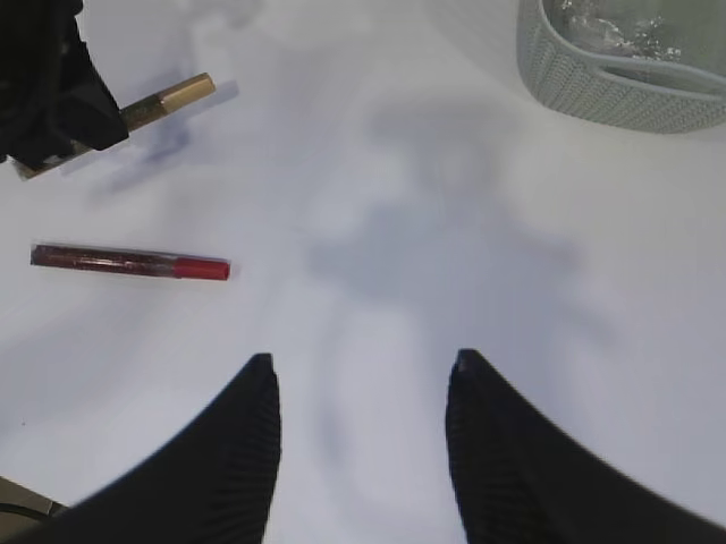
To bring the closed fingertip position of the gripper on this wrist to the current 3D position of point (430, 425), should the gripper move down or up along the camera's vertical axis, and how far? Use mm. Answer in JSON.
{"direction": "down", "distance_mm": 81}

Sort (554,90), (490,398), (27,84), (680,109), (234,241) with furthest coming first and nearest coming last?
(234,241), (554,90), (680,109), (27,84), (490,398)

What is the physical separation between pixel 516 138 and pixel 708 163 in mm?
121

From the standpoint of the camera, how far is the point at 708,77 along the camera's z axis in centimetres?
26.9

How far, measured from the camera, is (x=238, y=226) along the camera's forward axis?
1.222 ft

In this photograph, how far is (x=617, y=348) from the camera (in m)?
0.341

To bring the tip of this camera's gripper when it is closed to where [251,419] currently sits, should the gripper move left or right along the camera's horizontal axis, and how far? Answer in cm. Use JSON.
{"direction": "left", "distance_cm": 1.8}

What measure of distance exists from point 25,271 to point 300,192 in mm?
191

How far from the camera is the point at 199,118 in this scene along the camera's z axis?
1.279 feet

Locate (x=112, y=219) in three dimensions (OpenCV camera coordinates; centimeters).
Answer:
(-17.1, -2.2, 37.9)

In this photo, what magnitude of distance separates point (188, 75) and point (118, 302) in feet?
0.542

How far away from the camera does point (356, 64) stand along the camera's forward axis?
0.390 m

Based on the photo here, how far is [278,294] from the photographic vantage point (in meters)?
0.362

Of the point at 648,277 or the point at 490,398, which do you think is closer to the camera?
the point at 490,398

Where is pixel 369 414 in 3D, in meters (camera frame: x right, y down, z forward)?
(0.002, 0.100, 0.343)

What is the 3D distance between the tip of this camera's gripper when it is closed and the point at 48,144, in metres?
0.216

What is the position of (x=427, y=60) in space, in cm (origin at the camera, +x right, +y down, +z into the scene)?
(4.3, -13.2, 38.8)

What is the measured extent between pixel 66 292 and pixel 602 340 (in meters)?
0.345

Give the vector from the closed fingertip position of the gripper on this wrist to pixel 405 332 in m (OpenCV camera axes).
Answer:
(0.026, 0.026, 0.230)

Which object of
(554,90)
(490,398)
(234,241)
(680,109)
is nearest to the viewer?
(490,398)

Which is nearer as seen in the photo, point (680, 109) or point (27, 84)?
point (27, 84)

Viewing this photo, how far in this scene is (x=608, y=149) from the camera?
0.367 metres

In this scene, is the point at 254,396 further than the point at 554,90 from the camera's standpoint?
No

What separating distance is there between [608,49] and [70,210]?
370 millimetres

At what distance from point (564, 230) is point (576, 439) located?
12.7 cm

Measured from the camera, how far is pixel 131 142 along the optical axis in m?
0.389

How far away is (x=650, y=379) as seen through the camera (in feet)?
1.104
